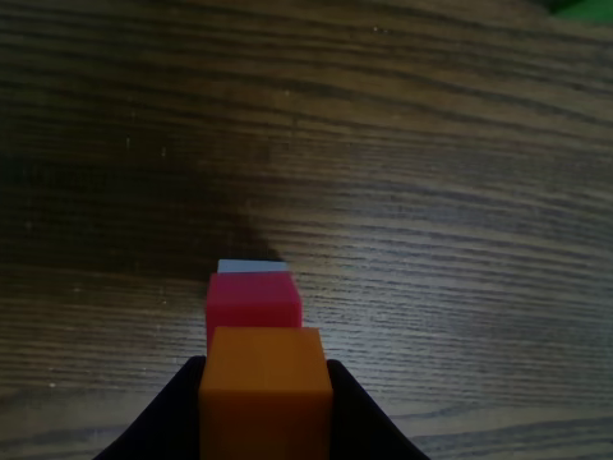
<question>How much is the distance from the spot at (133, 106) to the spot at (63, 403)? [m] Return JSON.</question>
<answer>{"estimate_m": 0.120}</answer>
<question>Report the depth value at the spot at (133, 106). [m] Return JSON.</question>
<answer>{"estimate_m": 0.141}</answer>
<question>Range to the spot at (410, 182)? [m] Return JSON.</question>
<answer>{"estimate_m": 0.164}</answer>
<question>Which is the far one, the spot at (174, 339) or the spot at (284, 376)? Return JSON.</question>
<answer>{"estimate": "spot at (174, 339)"}</answer>
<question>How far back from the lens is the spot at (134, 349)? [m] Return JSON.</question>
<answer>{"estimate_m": 0.156}</answer>
